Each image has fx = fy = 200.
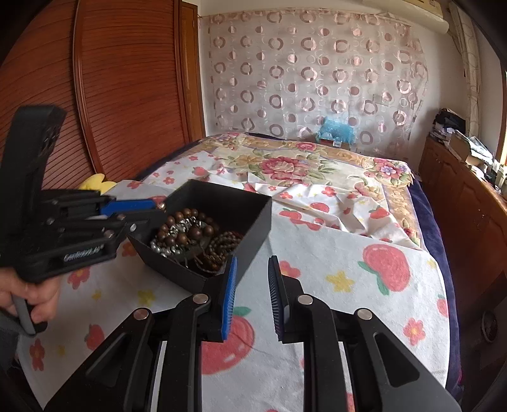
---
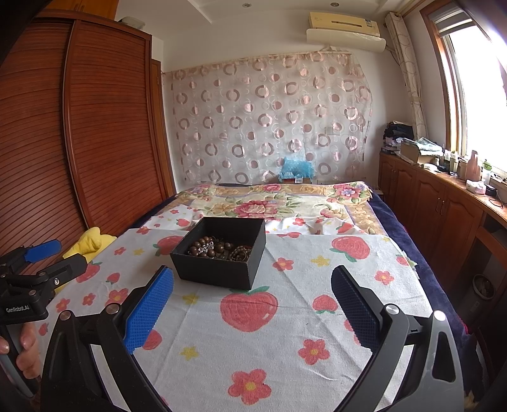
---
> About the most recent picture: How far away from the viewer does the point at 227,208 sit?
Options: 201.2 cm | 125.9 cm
125.9 cm
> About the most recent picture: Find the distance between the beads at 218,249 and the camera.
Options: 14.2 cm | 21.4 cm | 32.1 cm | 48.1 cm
32.1 cm
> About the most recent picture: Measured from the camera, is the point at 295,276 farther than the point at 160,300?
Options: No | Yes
Yes
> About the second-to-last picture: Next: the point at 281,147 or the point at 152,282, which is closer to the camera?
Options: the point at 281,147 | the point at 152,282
the point at 152,282
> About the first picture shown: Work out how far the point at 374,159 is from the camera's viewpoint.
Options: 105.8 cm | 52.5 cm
105.8 cm
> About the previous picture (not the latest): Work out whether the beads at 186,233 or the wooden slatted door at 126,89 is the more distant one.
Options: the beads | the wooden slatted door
the wooden slatted door
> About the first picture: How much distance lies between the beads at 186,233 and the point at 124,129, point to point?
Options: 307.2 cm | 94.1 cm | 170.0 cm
94.1 cm
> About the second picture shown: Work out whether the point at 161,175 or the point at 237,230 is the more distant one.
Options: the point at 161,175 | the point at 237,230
the point at 161,175
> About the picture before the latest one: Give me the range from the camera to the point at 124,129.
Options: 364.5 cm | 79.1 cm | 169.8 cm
79.1 cm
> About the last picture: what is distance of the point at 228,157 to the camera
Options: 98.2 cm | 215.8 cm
215.8 cm
